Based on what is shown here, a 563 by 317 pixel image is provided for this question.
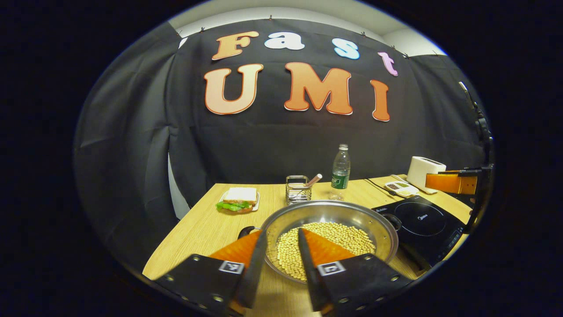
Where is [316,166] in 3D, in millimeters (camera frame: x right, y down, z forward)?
(195, 32, 754)

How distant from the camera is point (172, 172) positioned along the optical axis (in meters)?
0.668

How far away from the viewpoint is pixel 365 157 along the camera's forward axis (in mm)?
746

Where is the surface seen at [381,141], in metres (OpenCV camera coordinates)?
(0.635, -0.147, 0.720)

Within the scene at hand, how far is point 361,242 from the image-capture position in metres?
0.227

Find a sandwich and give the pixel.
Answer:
[237,200]

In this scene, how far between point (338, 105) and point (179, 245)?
91.4 cm

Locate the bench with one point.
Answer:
(206, 229)

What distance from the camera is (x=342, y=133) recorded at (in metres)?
0.704

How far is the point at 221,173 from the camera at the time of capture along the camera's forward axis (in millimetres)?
762

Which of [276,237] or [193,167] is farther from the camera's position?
[193,167]

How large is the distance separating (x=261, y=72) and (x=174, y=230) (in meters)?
0.825

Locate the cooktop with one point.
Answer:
(422, 220)

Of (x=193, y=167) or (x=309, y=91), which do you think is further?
(x=193, y=167)

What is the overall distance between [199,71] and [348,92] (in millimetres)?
865

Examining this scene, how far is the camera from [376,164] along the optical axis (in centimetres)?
76.2

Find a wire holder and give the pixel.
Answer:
[298, 190]

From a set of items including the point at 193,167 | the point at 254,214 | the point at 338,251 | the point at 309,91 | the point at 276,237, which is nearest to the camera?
the point at 338,251

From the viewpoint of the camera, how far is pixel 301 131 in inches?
27.40

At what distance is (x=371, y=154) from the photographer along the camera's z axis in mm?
742

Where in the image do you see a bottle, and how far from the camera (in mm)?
(341, 171), 456 mm

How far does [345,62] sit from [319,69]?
20.5 cm

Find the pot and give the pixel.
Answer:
(330, 237)
